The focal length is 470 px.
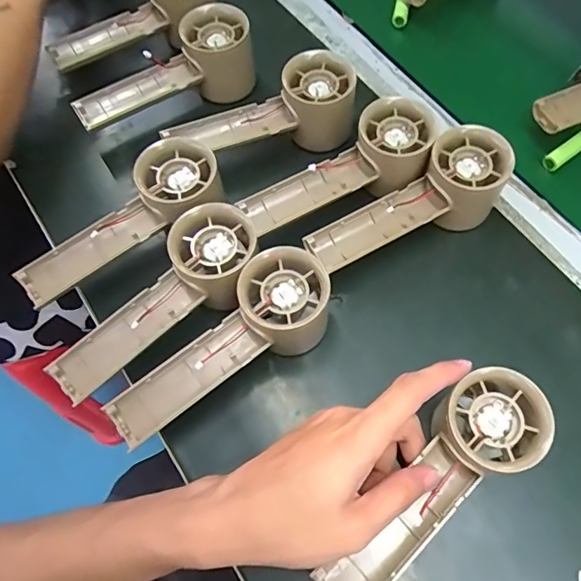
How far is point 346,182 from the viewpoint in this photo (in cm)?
35.9

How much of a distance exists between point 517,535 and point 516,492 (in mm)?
25

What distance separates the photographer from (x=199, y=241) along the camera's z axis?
323 millimetres

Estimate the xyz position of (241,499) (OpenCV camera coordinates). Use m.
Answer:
(-0.024, 0.105, 0.233)

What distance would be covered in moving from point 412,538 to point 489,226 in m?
0.237

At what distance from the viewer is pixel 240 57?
40.3 centimetres

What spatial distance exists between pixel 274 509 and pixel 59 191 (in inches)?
14.42

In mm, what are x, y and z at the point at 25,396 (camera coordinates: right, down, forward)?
(-930, 377, 1729)

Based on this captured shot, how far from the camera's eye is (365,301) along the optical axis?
347mm

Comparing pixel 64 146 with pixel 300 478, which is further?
pixel 64 146

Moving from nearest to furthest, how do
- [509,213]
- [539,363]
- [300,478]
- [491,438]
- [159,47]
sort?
[300,478], [491,438], [539,363], [509,213], [159,47]

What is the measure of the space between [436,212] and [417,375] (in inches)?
5.46

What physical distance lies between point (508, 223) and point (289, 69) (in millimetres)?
210

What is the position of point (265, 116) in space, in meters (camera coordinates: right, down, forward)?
(-0.018, -0.142, 0.394)

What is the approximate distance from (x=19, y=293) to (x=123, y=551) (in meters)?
0.421

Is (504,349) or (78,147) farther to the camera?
(78,147)

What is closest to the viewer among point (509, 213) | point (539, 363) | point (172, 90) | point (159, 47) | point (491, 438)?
point (491, 438)

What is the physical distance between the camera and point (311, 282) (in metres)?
0.310

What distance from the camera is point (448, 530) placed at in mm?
274

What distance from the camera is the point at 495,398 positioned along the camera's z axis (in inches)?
10.25

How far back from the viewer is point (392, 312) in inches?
13.46

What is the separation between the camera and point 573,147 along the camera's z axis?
15.41 inches

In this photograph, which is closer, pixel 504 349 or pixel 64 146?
pixel 504 349
